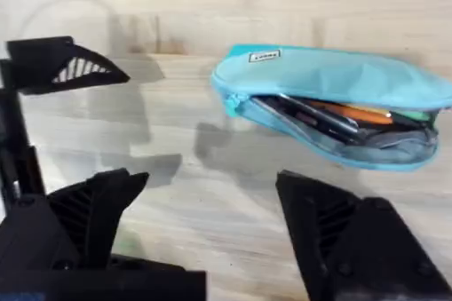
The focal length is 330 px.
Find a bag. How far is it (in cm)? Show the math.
Position in the image: (339, 80)
Edges: (212, 79), (434, 124)
Apparent size = √((434 − 212)² + (124 − 79)²) = 227 px
Real size ≈ 22.1 cm
Distance = focal length × real size / apparent size = 330 × 22.1 / 227 = 32.1 cm
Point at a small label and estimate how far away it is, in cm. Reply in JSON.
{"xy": [263, 56], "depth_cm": 33.5}
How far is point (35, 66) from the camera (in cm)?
26.2
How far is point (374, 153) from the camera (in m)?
0.308
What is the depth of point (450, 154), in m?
0.351
